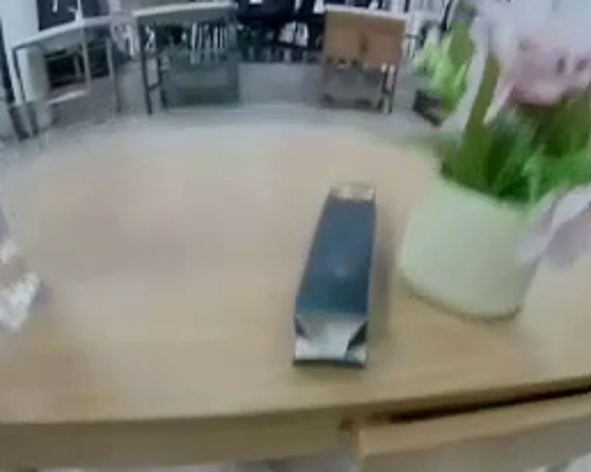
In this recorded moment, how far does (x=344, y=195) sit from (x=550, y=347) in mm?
227

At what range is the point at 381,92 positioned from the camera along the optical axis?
3029 mm

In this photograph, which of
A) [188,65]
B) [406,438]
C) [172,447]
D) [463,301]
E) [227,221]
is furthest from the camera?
[188,65]

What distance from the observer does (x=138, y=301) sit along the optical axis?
0.248 meters

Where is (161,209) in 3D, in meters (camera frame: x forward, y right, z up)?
(0.363, -0.133, 0.029)

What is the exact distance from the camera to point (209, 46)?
2993mm

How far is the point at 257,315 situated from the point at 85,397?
0.377ft

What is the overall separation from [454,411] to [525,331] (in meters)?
0.086

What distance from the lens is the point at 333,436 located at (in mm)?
183

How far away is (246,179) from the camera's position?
0.417 meters

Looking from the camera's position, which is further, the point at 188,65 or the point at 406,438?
the point at 188,65

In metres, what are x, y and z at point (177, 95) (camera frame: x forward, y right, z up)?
(3.183, -1.044, 1.242)

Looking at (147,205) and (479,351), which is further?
(147,205)

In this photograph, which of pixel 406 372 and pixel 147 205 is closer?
pixel 406 372

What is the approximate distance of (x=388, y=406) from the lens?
6.67 inches

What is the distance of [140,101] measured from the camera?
3.294 m

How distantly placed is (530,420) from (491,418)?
0.029m

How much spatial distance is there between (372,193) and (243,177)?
156mm

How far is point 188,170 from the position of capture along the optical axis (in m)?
0.449

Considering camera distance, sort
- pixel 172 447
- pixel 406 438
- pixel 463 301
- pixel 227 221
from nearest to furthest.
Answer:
pixel 406 438 → pixel 172 447 → pixel 463 301 → pixel 227 221

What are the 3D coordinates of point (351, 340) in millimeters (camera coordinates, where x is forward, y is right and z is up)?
(189, 30, -58)

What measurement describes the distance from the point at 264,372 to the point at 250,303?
60 millimetres

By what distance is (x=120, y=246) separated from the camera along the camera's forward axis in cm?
31.1
